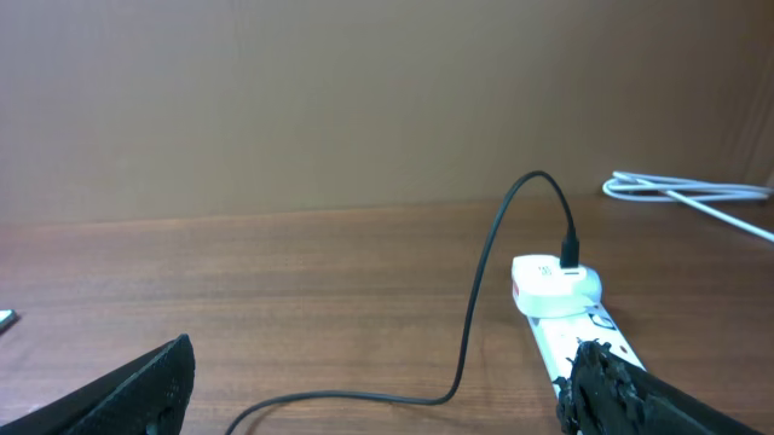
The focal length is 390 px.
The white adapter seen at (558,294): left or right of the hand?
right
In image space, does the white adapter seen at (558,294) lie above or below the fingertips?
above
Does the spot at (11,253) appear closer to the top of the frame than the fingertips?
yes
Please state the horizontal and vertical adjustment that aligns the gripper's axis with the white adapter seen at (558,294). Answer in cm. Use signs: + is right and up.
[14.4, -12.2]
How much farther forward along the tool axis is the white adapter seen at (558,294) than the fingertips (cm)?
19.8
